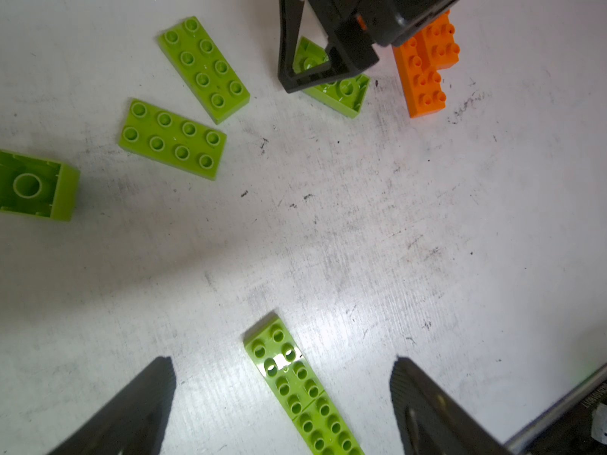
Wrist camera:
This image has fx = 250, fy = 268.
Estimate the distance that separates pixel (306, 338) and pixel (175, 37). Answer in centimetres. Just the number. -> 22.4
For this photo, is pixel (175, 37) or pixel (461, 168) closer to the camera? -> pixel (175, 37)
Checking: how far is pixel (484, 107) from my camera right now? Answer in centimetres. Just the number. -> 26.8
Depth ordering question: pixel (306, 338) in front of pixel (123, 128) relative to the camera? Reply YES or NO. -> NO.
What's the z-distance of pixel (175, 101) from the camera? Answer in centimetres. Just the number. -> 17.4
